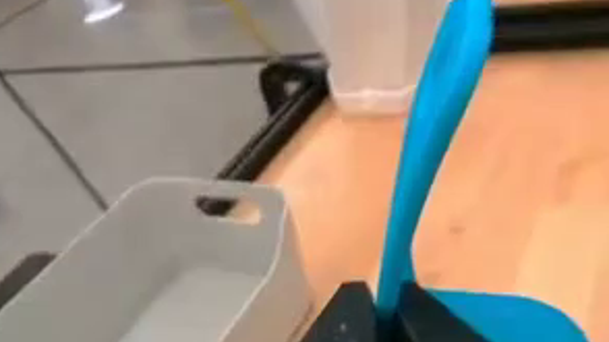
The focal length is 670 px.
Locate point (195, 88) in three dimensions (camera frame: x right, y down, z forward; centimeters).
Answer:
(-49.2, -37.5, 309.3)

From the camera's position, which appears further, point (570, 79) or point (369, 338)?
point (570, 79)

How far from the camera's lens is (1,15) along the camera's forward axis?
17.200 feet

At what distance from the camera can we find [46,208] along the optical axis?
2.548m

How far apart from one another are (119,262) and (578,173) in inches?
12.91

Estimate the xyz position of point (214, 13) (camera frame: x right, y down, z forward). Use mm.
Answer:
(-513, -899, 3907)

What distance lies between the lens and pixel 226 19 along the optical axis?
373.8 centimetres

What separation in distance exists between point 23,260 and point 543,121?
6.853 ft

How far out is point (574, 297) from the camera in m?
0.379

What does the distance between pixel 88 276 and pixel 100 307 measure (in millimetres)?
24

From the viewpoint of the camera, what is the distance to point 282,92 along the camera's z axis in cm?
71.6

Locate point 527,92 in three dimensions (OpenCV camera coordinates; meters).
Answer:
(0.193, -0.068, 0.580)

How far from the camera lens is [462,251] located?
1.442 feet

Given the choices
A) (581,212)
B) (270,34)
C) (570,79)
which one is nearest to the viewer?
(581,212)

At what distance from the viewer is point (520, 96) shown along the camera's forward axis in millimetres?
577

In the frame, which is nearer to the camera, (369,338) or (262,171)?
(369,338)

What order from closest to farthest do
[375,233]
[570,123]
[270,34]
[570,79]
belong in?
[375,233], [570,123], [570,79], [270,34]

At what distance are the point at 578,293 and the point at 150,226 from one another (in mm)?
288

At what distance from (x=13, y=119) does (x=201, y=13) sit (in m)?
1.217

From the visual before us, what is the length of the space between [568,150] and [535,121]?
0.052 m

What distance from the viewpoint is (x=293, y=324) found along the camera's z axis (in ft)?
1.368

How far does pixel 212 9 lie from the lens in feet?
12.987
